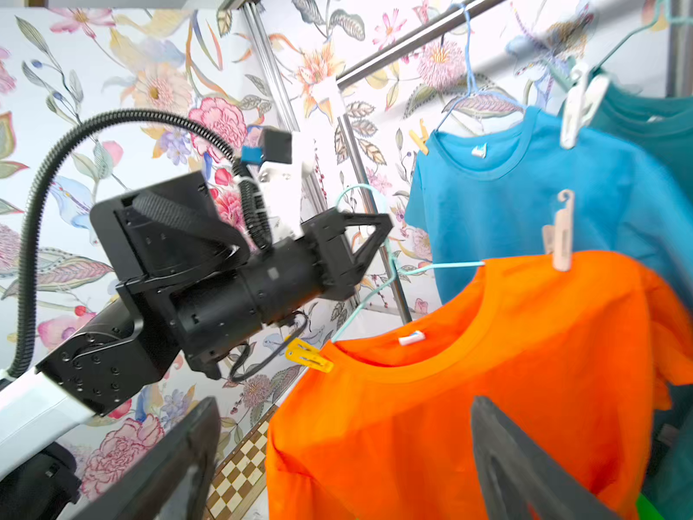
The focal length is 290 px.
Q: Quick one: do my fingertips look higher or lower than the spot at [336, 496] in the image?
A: Higher.
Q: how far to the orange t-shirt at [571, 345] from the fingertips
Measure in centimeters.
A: 24.0 cm.
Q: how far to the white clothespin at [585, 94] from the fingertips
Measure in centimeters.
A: 31.1 cm.
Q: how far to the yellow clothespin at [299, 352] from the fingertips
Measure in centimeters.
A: 20.1 cm.
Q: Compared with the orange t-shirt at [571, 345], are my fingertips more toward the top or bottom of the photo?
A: Bottom.
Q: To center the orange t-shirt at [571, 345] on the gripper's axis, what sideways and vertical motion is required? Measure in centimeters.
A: Right: 18.8 cm, down: 8.7 cm.
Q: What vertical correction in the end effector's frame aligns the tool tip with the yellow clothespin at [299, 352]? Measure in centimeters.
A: Down: 12.5 cm.
